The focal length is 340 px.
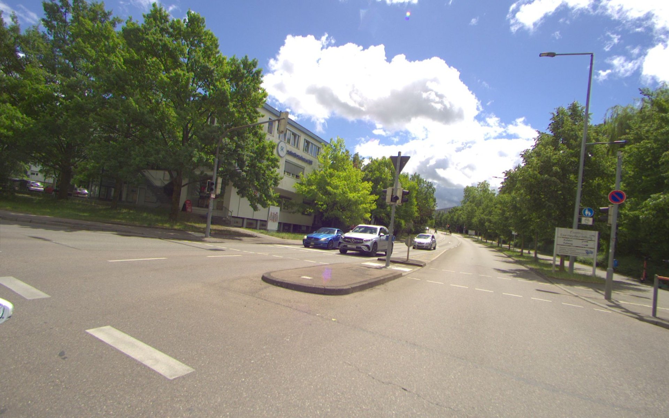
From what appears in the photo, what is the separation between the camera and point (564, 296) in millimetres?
10494

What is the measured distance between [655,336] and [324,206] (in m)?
33.7

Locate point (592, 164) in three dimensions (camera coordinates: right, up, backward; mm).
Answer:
(12233, 2484, -16369)

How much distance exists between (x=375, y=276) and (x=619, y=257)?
2344 centimetres

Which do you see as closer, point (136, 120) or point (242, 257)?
point (242, 257)

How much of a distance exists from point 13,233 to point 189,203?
1867cm

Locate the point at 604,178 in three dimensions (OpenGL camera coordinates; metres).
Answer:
(13.16, 1.89, -16.87)

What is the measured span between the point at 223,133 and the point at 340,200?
16697 millimetres

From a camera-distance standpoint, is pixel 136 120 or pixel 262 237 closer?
pixel 136 120

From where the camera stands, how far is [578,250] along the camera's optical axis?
15216mm

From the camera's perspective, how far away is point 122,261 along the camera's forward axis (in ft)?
26.1

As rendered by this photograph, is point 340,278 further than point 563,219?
No

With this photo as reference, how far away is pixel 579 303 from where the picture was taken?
9.44 meters

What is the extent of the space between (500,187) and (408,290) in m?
13.5

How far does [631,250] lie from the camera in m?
24.8

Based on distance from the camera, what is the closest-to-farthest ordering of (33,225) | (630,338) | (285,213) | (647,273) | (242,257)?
(630,338) → (242,257) → (33,225) → (647,273) → (285,213)

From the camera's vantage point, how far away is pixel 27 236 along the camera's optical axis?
10390 millimetres

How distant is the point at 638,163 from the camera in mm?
19786

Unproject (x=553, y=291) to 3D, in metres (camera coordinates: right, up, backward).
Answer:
(7.05, -2.28, -11.14)

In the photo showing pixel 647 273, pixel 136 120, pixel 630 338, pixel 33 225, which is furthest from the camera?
pixel 647 273

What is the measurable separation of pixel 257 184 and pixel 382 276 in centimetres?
1635

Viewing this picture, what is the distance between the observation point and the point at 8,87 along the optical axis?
1993cm

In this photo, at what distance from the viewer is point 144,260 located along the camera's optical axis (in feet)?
27.7
